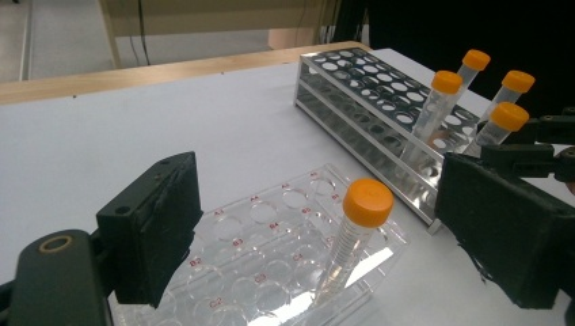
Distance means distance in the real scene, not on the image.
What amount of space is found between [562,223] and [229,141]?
30.8 centimetres

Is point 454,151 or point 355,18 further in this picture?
point 355,18

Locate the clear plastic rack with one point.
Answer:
[271, 270]

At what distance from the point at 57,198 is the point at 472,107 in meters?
0.57

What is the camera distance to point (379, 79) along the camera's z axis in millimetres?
341

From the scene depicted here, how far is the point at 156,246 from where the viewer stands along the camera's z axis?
70 millimetres

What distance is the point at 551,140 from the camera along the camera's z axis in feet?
0.74

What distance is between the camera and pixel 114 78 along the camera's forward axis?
0.45 metres

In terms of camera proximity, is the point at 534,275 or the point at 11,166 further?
the point at 11,166

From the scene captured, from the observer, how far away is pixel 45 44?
2.00m

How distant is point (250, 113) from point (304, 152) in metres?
0.10

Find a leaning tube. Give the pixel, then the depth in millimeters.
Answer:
[353, 238], 140 millimeters

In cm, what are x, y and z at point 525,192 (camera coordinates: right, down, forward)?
(5.5, 0.7, 6.7)

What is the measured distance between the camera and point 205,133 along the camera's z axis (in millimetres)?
345

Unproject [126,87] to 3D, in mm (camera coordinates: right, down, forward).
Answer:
(-237, -111, 432)

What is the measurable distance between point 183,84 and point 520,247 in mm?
426

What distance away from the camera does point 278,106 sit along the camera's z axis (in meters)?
0.41

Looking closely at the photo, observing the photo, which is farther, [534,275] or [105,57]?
[105,57]

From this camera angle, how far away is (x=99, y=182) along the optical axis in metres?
0.27
